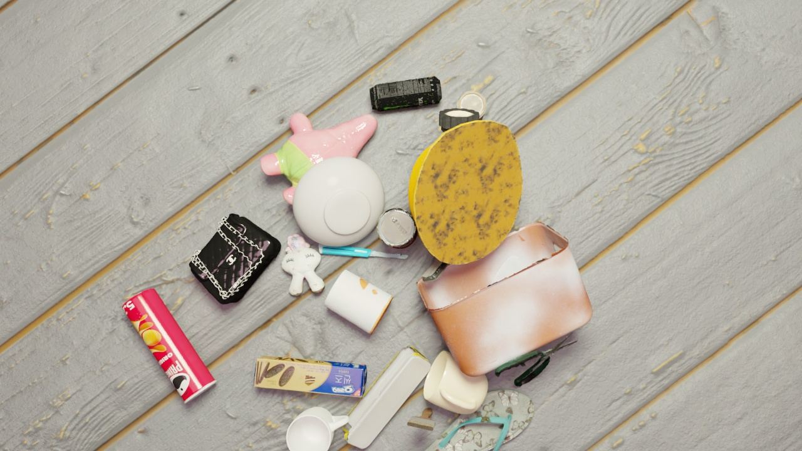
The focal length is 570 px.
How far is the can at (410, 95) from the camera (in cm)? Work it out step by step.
Endpoints: (370, 99), (441, 89)
True size ≈ 13.9 cm
Size in the image = √((441 − 370)² + (99 − 89)²) = 72 px
Distance from the camera = focal length × true size ÷ size in the image = 570 × 13.9 ÷ 72 = 110.0 cm
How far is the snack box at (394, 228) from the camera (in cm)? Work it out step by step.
Endpoints: (376, 228), (416, 228)
True size ≈ 7.4 cm
Size in the image = 416 − 376 = 40 px
Distance from the camera = focal length × true size ÷ size in the image = 570 × 7.4 ÷ 40 = 105.5 cm
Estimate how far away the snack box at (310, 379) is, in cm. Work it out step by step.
Endpoints: (254, 371), (366, 382)
True size ≈ 21.4 cm
Size in the image = √((366 − 254)² + (382 − 371)²) = 113 px
Distance from the camera = focal length × true size ÷ size in the image = 570 × 21.4 ÷ 113 = 107.9 cm
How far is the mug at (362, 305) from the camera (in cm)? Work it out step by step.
Endpoints: (332, 285), (382, 316)
True size ≈ 11.2 cm
Size in the image = √((382 − 332)² + (316 − 285)²) = 59 px
Distance from the camera = focal length × true size ÷ size in the image = 570 × 11.2 ÷ 59 = 108.2 cm
